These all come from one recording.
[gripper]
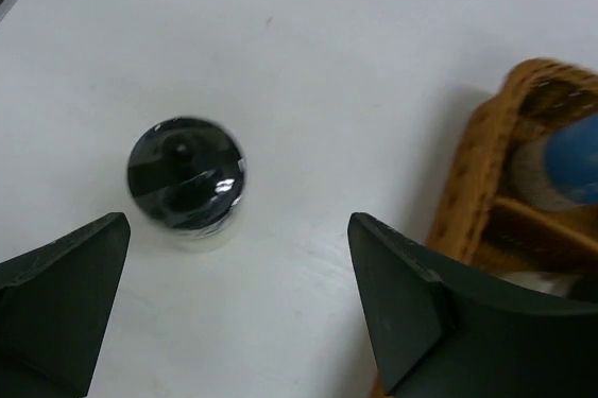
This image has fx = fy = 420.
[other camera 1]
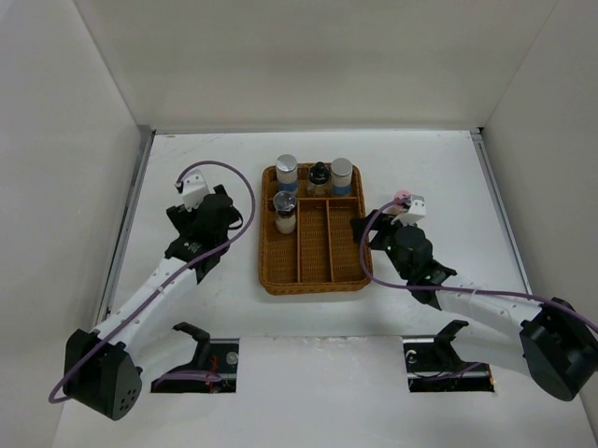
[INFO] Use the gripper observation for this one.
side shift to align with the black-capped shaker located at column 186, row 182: left 2.7 cm
